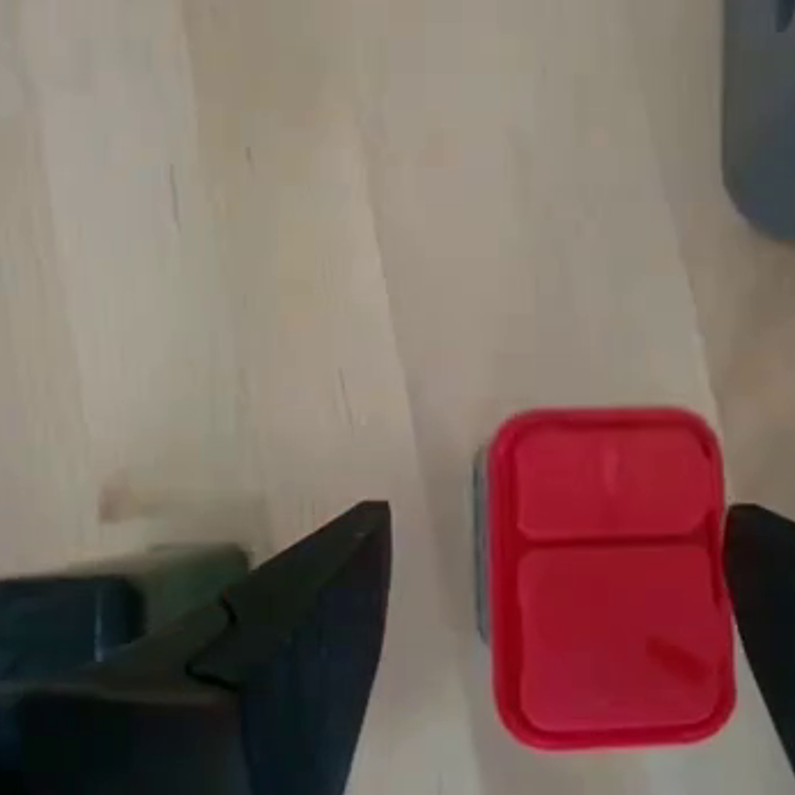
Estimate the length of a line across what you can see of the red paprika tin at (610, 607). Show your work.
Physical size ≈ 6.5 cm
Edge pixels: (610, 410), (610, 750)
Size in pixels = 750 - 410 = 340 px
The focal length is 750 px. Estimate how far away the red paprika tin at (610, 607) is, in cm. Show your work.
Distance = focal length × physical size / size in pixels = 750 × 6.5 / 340 = 14.3 cm
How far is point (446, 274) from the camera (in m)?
0.230
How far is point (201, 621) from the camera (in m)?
0.069
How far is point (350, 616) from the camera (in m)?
0.085
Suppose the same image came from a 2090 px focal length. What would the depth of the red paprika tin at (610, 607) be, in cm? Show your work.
Distance = focal length × physical size / size in pixels = 2090 × 6.5 / 340 = 40.0 cm
